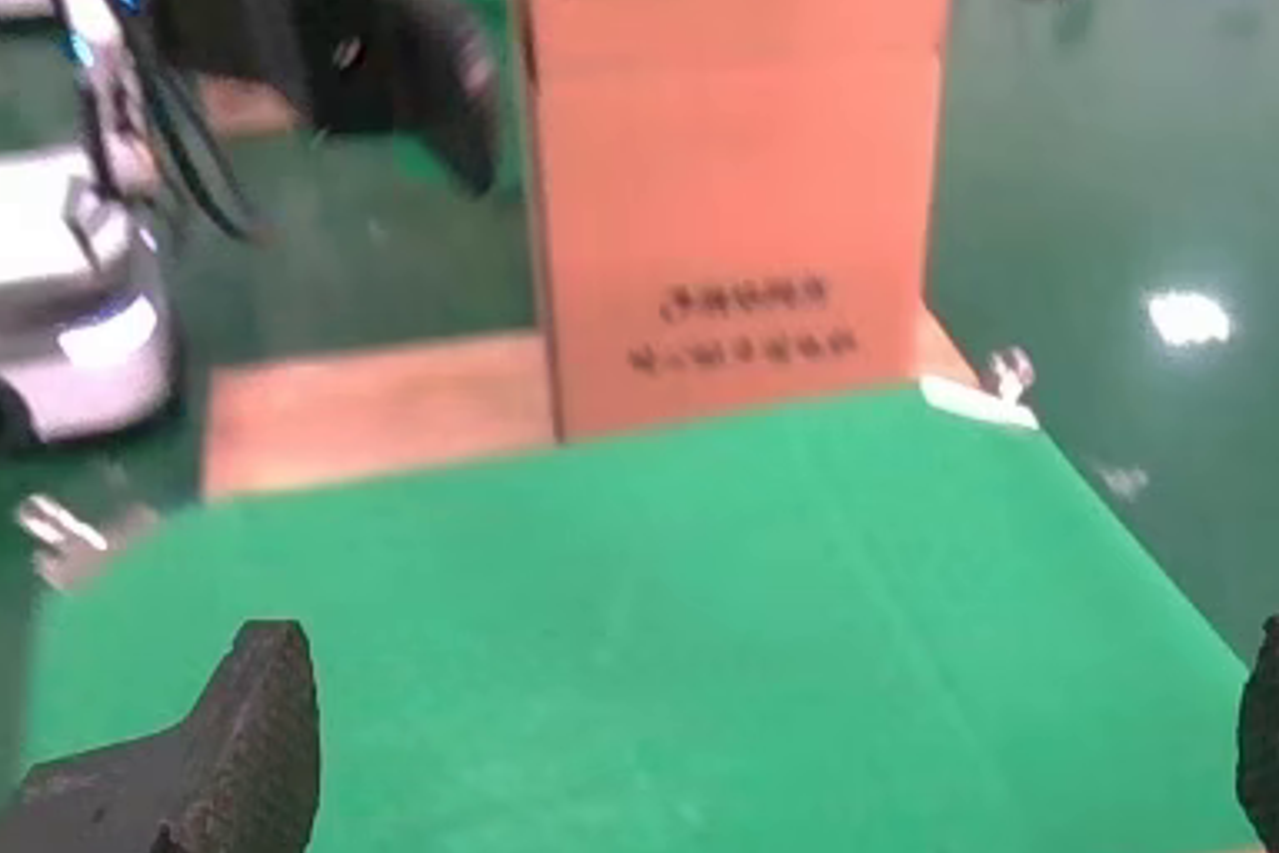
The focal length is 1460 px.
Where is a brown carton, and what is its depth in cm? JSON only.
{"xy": [731, 171], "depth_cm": 142.2}
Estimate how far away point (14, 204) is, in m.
2.076
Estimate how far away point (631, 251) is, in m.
1.463
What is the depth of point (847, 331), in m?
1.573
